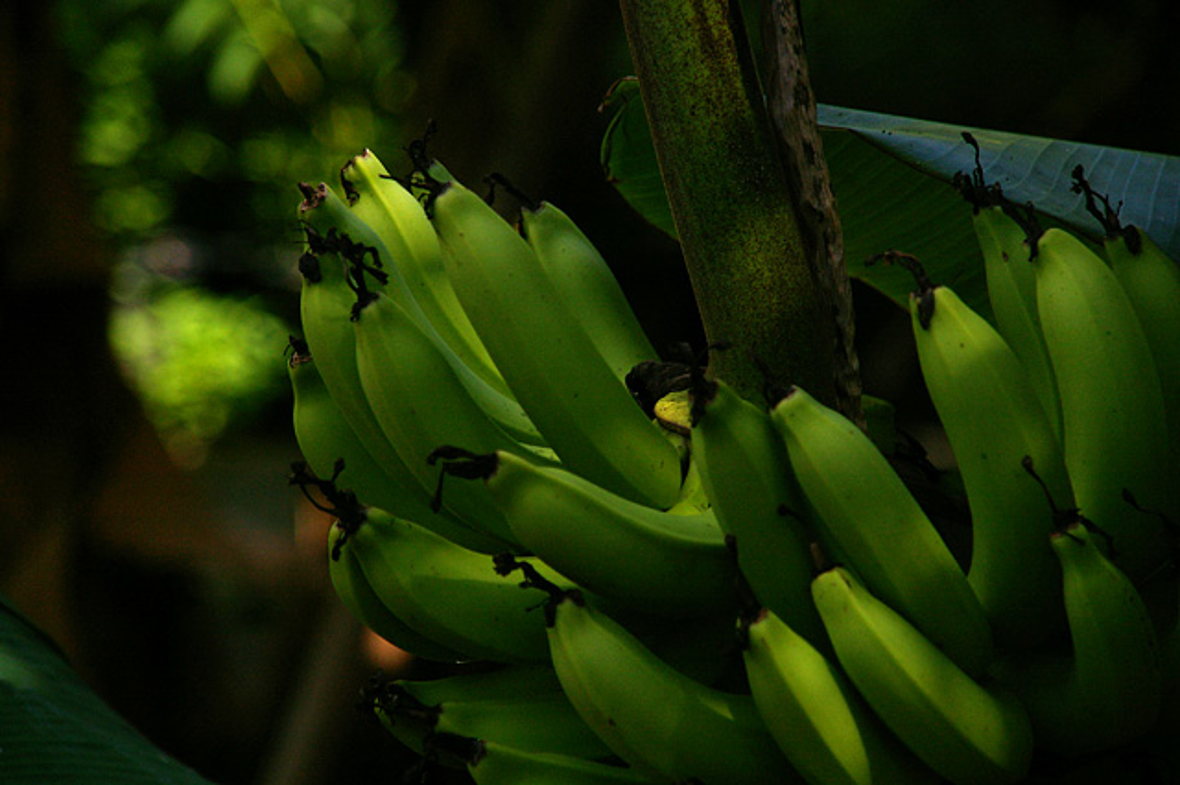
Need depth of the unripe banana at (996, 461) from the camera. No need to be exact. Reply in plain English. The unripe banana at (996, 461) sits about 72 cm away.
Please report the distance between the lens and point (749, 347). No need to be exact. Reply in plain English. The camera is 79 cm from point (749, 347).
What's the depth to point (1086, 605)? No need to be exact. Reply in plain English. Depth: 69 cm.
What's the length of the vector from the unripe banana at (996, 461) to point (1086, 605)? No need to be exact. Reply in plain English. They're about 7 cm apart.
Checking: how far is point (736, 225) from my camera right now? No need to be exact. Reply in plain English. It's roughly 78 cm from the lens.
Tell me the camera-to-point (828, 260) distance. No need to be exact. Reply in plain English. Approximately 78 cm.
